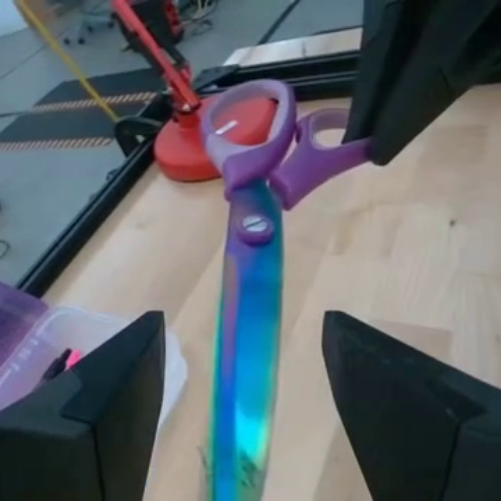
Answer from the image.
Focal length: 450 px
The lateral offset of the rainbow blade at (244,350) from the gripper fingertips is 0.2 centimeters to the left.
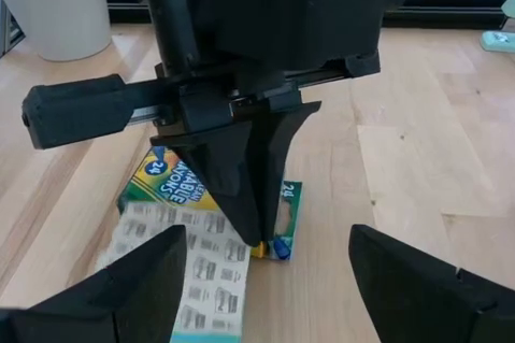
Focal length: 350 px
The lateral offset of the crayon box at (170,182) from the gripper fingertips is 5.2 centimeters to the left.
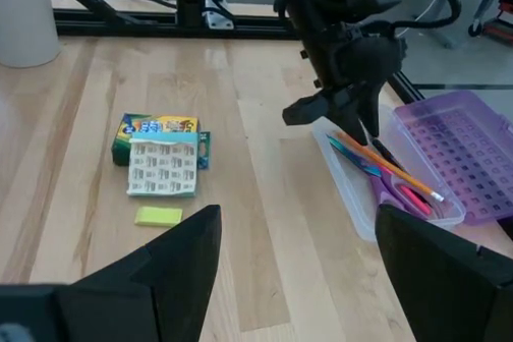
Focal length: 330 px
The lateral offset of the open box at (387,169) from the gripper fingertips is 15.1 centimeters to the right.
